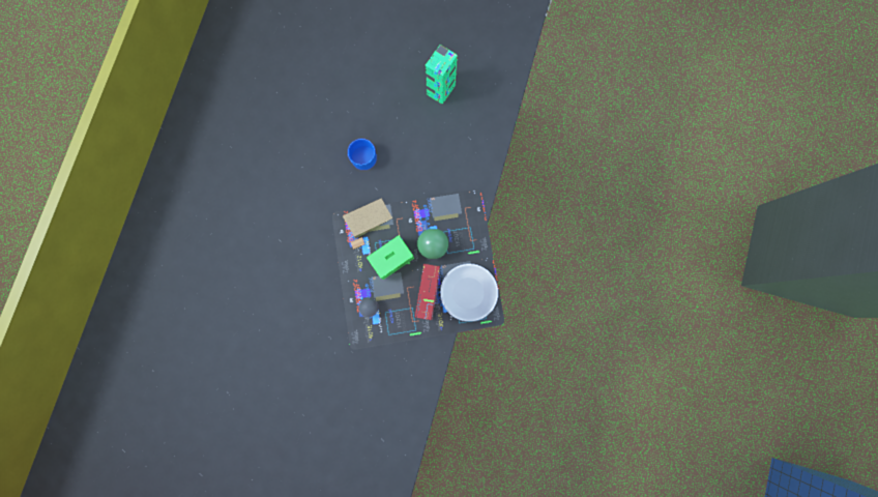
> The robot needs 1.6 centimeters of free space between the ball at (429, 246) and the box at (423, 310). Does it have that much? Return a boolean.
True
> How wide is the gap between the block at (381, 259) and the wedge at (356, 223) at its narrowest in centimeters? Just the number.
5.0
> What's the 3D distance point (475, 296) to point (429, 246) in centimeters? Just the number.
15.6
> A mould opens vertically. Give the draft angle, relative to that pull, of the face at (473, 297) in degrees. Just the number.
90
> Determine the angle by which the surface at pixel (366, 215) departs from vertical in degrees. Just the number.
73
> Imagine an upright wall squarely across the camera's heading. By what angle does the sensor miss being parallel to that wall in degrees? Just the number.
82
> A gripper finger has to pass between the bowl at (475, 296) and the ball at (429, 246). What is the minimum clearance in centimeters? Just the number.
3.7
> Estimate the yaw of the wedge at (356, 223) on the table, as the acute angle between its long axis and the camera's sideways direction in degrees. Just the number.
30
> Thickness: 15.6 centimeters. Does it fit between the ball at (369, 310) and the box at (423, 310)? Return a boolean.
False
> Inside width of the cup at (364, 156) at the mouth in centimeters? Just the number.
5.7
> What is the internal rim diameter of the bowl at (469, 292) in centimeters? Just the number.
11.6
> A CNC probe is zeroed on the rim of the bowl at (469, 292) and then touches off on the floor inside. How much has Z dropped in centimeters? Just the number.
3.4
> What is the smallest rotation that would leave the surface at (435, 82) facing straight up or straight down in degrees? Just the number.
90
